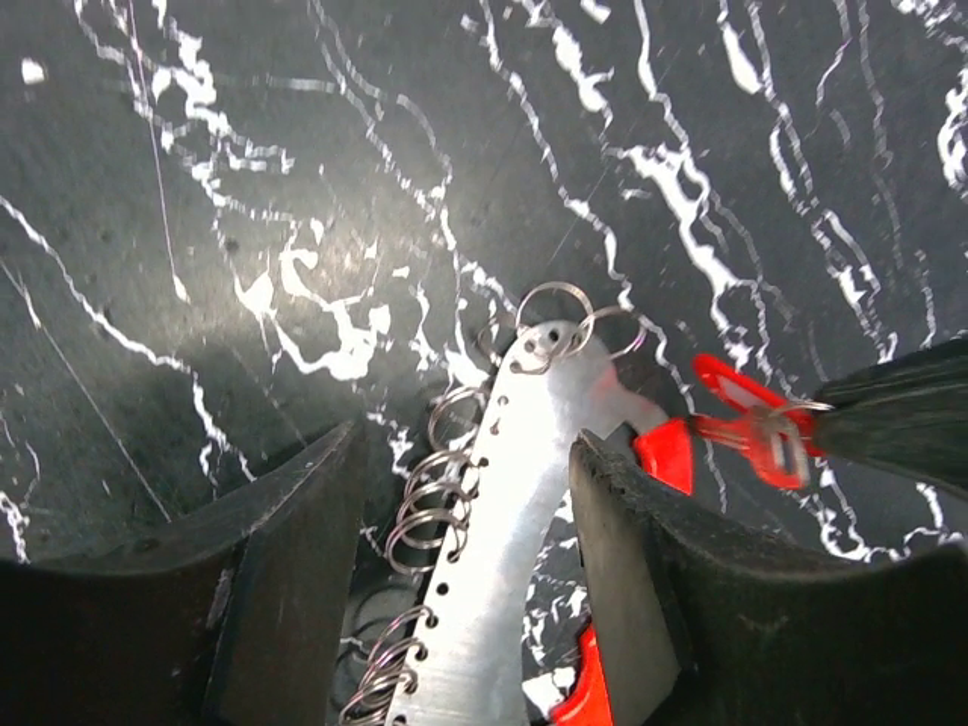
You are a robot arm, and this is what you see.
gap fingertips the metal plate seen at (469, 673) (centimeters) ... 8.3
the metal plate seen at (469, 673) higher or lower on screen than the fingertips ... lower
